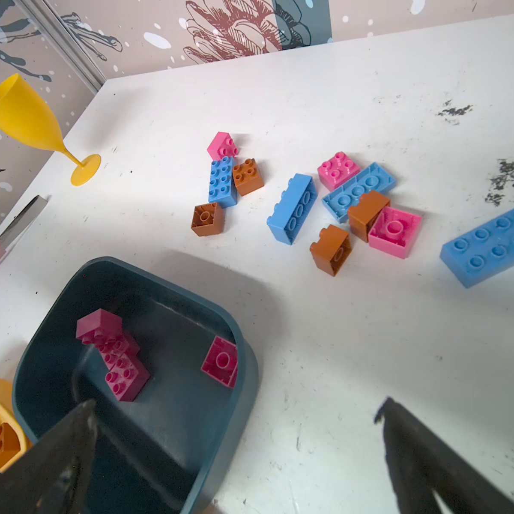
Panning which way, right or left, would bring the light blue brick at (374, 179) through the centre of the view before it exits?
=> Right
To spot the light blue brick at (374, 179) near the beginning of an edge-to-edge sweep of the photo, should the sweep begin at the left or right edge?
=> Right
